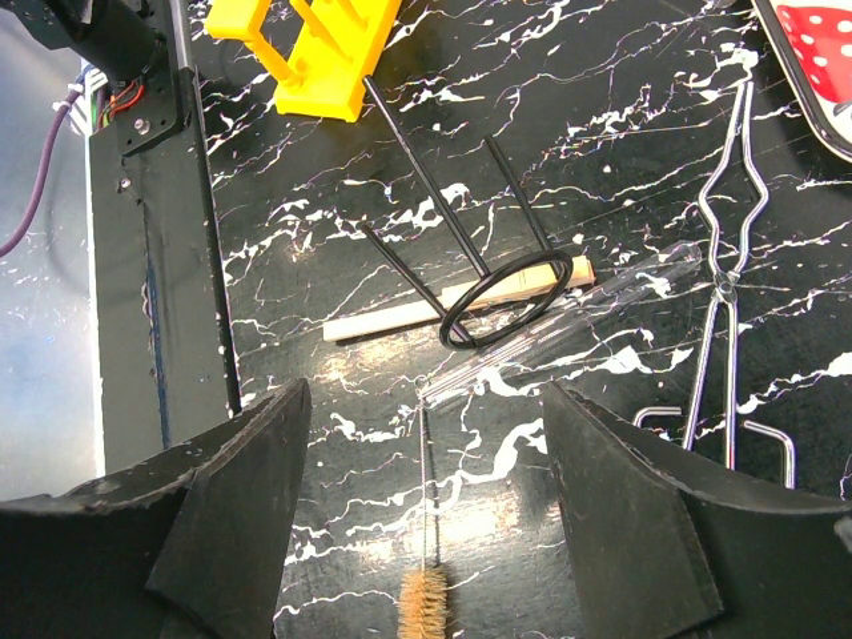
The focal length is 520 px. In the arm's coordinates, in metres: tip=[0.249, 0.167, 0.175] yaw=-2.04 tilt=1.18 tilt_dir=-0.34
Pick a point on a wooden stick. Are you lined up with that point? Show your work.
Wooden stick: at (400, 317)
Spot straight below the gripper: (518, 436)
Gap right in the picture ≈ -0.070 m
Gap up in the picture ≈ 0.077 m
Picture right, in the arm's axes = (cos(yaw), sin(yaw)) = (cos(-2.04), sin(-2.04)) = (-0.452, -0.892)
Picture up, in the arm's axes = (-sin(yaw), cos(yaw)) = (0.892, -0.452)
Move = gap right * picture right + gap up * picture up = -0.070 * (-0.452, -0.892) + 0.077 * (0.892, -0.452) = (0.100, 0.028) m
Goal = tip + move = (0.249, 0.167) + (0.100, 0.028) = (0.349, 0.195) m
Length of the move = sqrt(0.100^2 + 0.028^2) = 0.104 m
Lined up (within 0.02 m)? 0.104 >= 0.02, so no
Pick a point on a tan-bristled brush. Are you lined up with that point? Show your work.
Tan-bristled brush: at (430, 593)
Spot straight below the gripper: (518, 436)
Gap right in the picture ≈ -0.050 m
Gap up in the picture ≈ -0.083 m
Picture right, in the arm's axes = (cos(yaw), sin(yaw)) = (cos(-2.04), sin(-2.04)) = (-0.452, -0.892)
Picture up, in the arm's axes = (-sin(yaw), cos(yaw)) = (0.892, -0.452)
Move = gap right * picture right + gap up * picture up = -0.050 * (-0.452, -0.892) + (-0.083) * (0.892, -0.452) = (-0.051, 0.082) m
Goal = tip + move = (0.249, 0.167) + (-0.051, 0.082) = (0.198, 0.249) m
Length of the move = sqrt((-0.051)^2 + 0.082^2) = 0.097 m
Lined up (within 0.02 m)? 0.097 >= 0.02, so no
